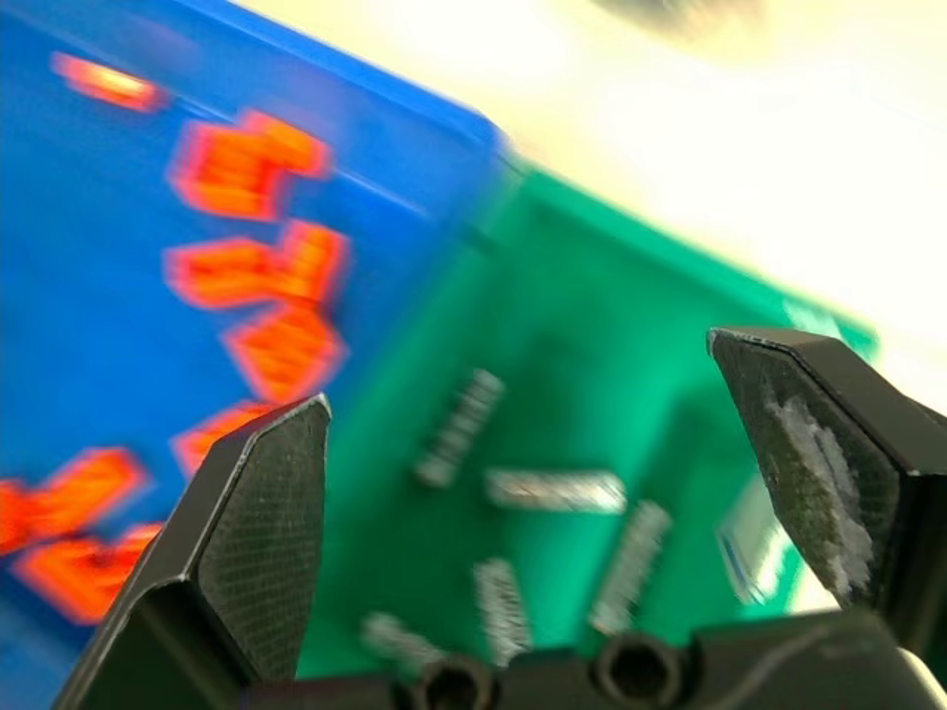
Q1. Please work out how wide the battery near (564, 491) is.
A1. 1.4cm

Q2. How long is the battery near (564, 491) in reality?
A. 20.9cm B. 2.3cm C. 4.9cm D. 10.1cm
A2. C.

